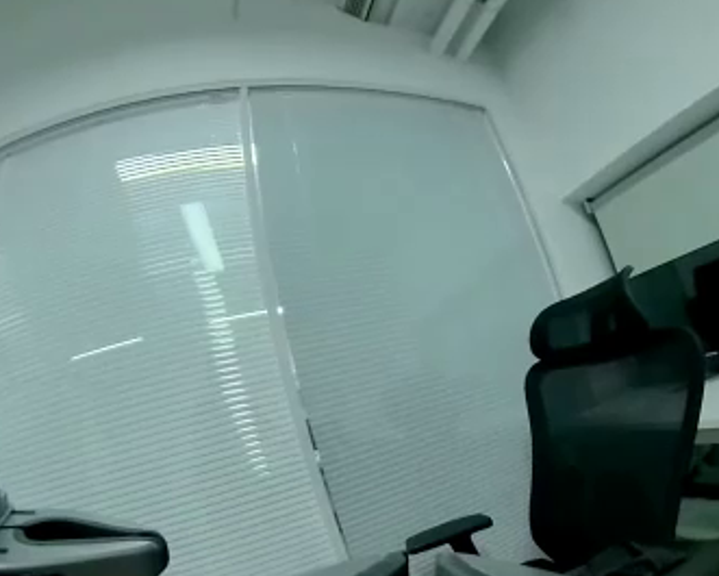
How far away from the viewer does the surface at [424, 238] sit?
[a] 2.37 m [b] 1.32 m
[b] 1.32 m
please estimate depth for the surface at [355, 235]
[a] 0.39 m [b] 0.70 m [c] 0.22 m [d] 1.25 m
[d] 1.25 m
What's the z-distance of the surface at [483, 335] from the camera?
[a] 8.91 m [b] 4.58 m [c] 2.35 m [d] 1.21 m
[d] 1.21 m
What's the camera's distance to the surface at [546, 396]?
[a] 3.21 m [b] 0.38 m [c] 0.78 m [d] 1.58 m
[c] 0.78 m
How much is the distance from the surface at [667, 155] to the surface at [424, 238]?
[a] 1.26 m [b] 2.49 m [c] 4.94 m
[a] 1.26 m
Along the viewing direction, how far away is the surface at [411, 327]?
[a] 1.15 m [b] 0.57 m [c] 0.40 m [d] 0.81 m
[a] 1.15 m
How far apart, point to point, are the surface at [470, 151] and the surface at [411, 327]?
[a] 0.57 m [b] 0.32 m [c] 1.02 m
[c] 1.02 m
